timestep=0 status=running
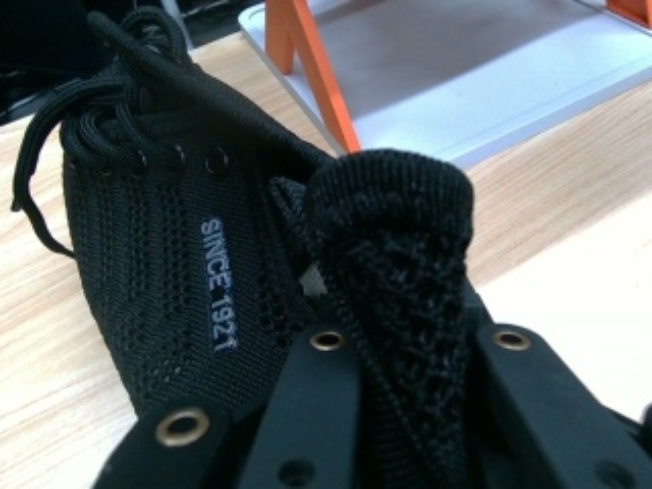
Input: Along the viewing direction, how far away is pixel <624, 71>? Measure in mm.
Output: 275 millimeters.
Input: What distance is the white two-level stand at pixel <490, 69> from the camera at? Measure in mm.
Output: 299 millimeters.
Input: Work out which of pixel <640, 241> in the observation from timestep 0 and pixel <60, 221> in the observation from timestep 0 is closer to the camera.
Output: Pixel <640, 241> in the observation from timestep 0.
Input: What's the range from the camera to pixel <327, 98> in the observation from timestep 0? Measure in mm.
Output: 251 millimeters.
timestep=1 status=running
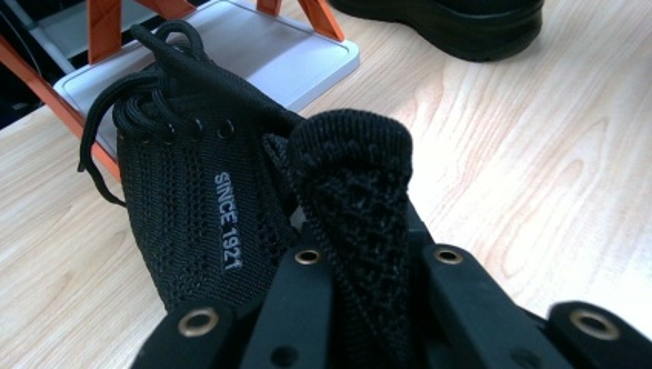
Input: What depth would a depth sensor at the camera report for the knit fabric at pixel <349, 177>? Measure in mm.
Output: 72 millimeters.
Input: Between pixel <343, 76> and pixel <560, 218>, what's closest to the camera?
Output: Pixel <560, 218>.
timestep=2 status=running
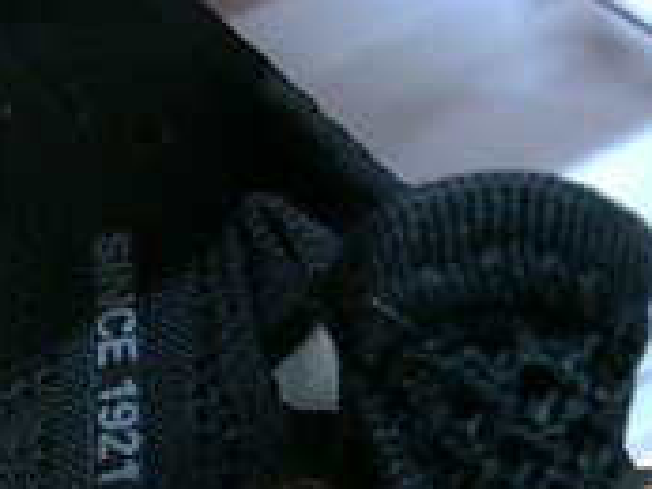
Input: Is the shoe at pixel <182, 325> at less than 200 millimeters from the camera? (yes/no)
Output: Yes.
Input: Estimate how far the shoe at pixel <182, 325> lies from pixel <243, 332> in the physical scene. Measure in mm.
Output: 9 millimeters.
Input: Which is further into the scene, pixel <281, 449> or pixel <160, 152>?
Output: Pixel <160, 152>.
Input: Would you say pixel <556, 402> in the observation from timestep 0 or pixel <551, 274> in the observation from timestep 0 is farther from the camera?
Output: Pixel <551, 274> in the observation from timestep 0.
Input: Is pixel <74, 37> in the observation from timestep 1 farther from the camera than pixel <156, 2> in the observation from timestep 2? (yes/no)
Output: Yes.
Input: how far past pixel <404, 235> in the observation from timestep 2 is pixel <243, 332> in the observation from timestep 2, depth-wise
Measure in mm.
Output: 40 millimeters.
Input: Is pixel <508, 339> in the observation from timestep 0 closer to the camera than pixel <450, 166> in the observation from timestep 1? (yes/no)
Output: Yes.
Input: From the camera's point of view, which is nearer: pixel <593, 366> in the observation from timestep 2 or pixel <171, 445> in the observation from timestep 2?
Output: Pixel <593, 366> in the observation from timestep 2.
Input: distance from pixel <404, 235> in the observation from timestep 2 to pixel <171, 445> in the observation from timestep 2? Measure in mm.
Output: 50 millimeters.
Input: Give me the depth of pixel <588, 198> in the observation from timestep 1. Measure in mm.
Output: 207 millimeters.
